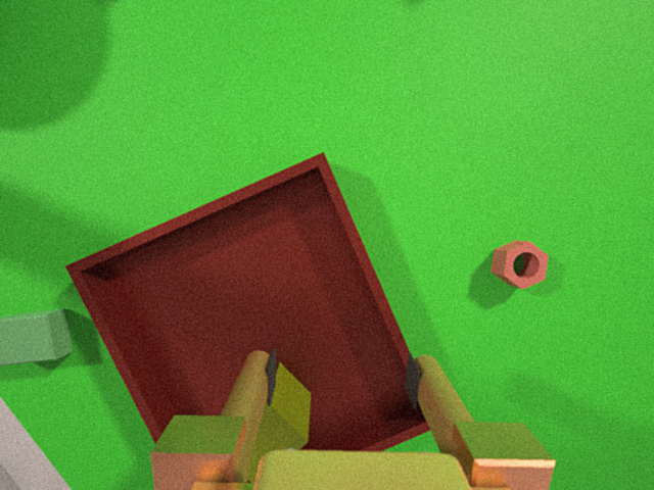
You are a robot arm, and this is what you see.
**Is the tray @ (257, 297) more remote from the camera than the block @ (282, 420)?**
Yes.

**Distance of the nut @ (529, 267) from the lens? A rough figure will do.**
18 cm.

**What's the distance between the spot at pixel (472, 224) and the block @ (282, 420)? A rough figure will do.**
16 cm.

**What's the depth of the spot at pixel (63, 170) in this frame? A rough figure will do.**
18 cm.

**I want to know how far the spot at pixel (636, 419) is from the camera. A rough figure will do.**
20 cm.

